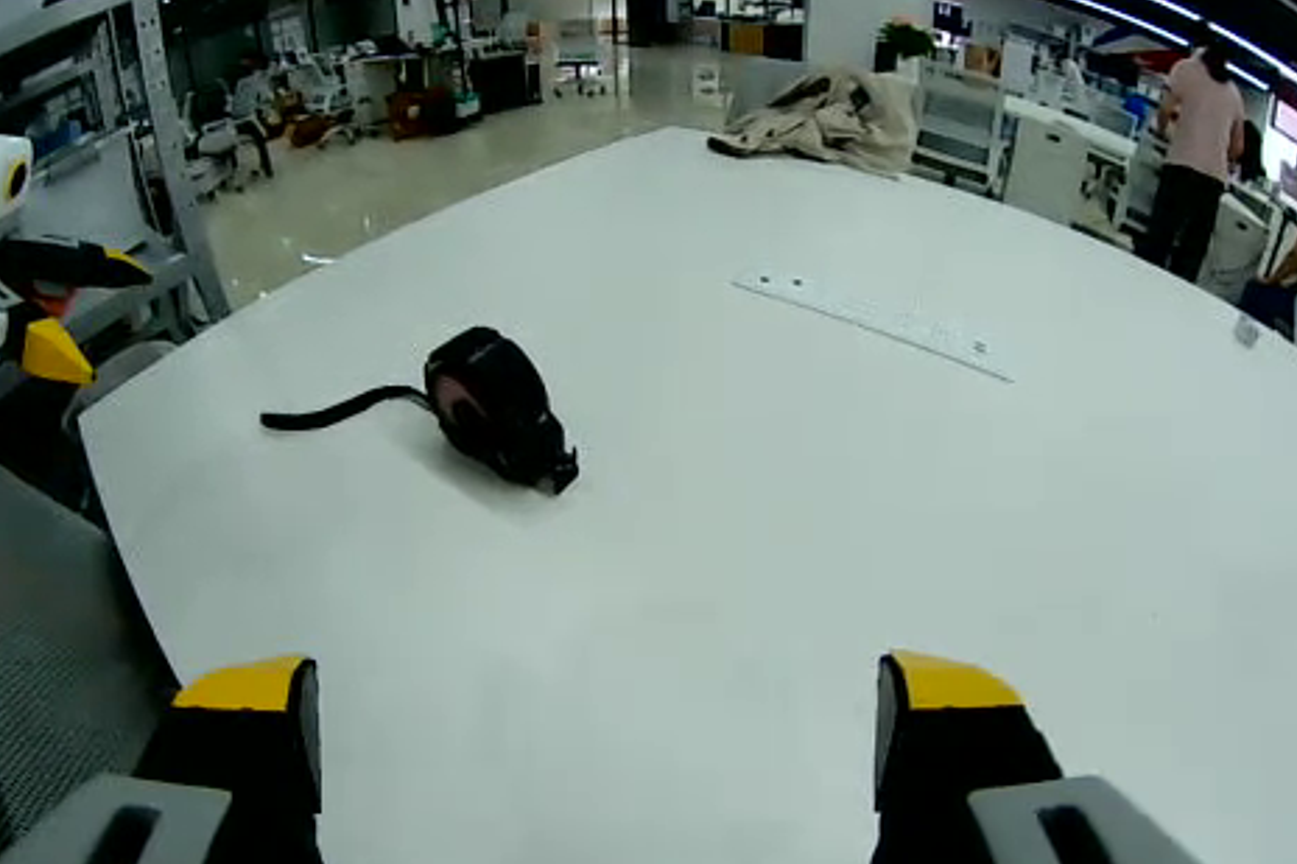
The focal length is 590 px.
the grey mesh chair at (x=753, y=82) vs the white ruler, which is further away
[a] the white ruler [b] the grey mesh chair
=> b
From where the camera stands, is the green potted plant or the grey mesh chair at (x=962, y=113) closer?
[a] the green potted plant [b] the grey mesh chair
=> b
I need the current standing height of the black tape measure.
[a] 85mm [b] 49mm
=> a
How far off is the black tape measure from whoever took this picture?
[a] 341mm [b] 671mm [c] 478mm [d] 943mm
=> a
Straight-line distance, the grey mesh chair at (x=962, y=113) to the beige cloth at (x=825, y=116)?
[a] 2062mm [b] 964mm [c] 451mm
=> a
